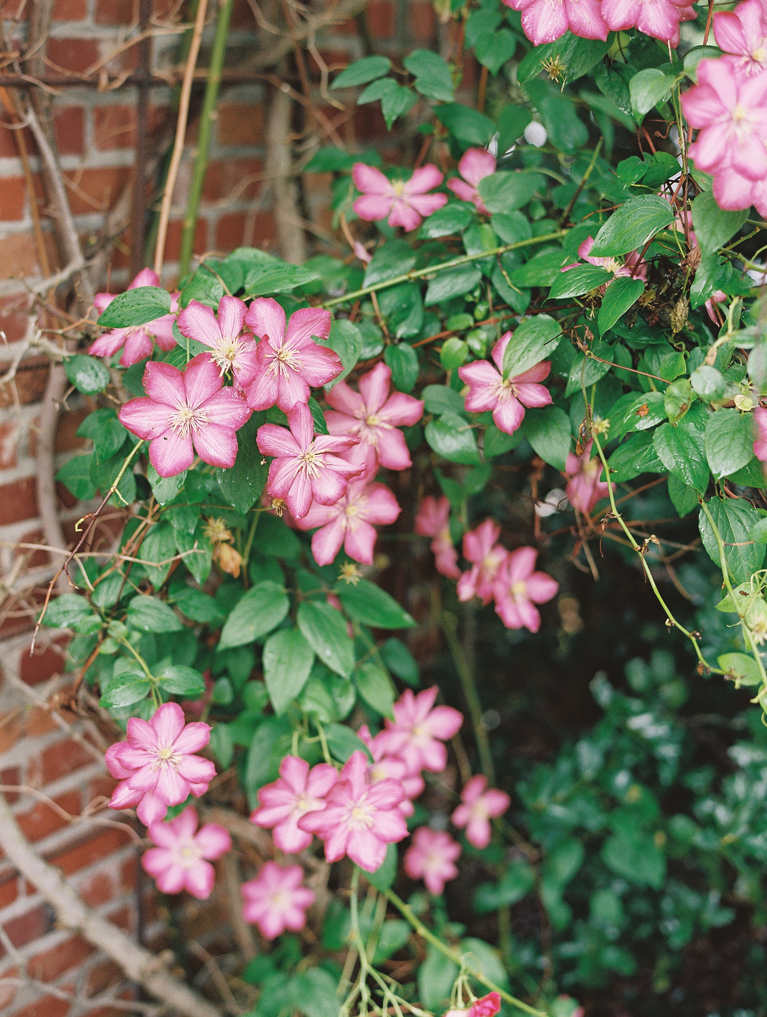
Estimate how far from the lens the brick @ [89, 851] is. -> 2.10 m
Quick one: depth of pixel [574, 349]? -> 1.57 m
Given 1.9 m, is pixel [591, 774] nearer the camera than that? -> no
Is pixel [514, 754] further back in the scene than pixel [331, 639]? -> yes
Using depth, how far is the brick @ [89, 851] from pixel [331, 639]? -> 0.76 m
